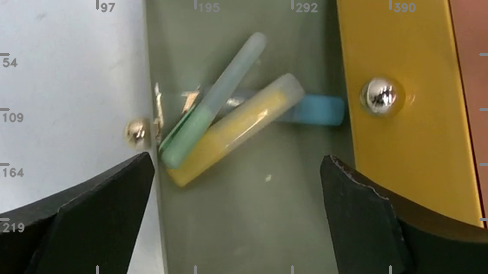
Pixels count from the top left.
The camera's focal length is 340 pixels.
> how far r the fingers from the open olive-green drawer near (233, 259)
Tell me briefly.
Around 4.1in to the open olive-green drawer near (233, 259).
